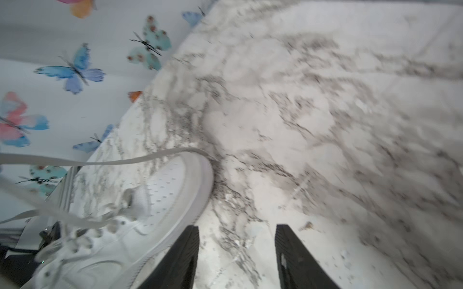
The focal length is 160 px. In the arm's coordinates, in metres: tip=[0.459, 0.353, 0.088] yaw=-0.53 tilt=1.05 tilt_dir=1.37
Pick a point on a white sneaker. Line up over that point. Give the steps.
White sneaker: at (100, 259)
Going straight down, the gripper lands at: (277, 236)
Offset right in the image: about -0.169 m
Offset up in the image: about -0.020 m
Image right, in the arm's axes = (cos(yaw), sin(yaw)) = (cos(-0.53), sin(-0.53)) = (0.863, -0.506)
Image up, in the arm's axes = (-sin(yaw), cos(yaw)) = (0.506, 0.863)
Move = offset right * image right + offset up * image up = -0.169 * (0.863, -0.506) + (-0.020) * (0.506, 0.863) = (-0.156, 0.068) m
Goal = tip + move = (0.459, 0.353) + (-0.156, 0.068) = (0.303, 0.421) m
Length of the move = sqrt((-0.156)^2 + 0.068^2) = 0.170 m
Already lined up (within 0.02 m)? 0.170 >= 0.02, so no
